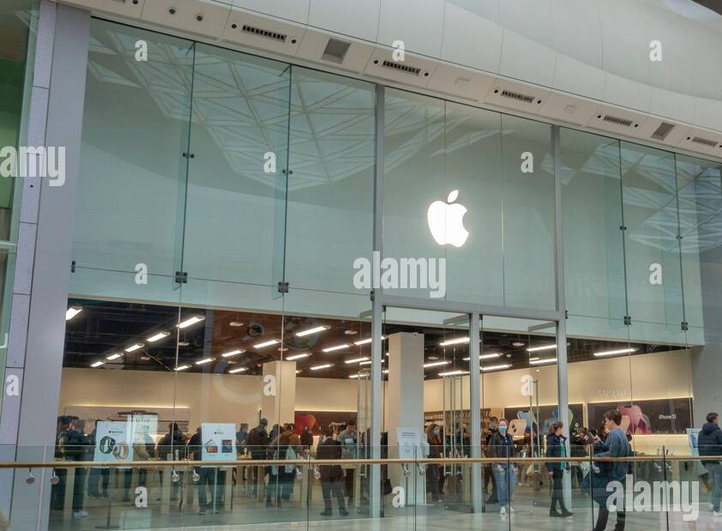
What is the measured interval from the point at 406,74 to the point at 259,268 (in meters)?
4.65

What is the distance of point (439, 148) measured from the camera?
1579 centimetres

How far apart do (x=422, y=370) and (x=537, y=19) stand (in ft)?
23.5

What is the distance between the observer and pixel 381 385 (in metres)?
13.9

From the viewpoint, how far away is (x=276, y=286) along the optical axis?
44.5 feet

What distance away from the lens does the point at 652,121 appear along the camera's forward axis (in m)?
16.5

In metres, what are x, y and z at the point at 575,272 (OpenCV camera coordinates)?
(4.86, 0.16, 16.84)

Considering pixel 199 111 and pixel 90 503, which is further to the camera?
pixel 199 111

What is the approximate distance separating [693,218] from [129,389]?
1423 centimetres

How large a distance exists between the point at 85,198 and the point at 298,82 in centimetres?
452

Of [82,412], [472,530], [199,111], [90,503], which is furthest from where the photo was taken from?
[199,111]

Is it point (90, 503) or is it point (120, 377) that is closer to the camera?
point (90, 503)

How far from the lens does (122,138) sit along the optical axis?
1306 centimetres

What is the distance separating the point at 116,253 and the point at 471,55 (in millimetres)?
7311

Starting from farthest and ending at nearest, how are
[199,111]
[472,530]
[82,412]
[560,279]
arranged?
[560,279] > [199,111] > [82,412] > [472,530]

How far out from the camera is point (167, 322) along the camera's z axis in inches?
498

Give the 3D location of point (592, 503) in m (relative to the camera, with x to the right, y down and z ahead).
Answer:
(3.00, 3.08, 9.44)

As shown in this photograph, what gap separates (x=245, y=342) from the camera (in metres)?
13.1

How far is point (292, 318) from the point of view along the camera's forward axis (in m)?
13.6

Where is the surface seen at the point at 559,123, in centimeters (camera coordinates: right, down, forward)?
(444, -315, 1685)

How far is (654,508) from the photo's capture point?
9.73 meters

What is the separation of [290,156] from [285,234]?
4.97 ft
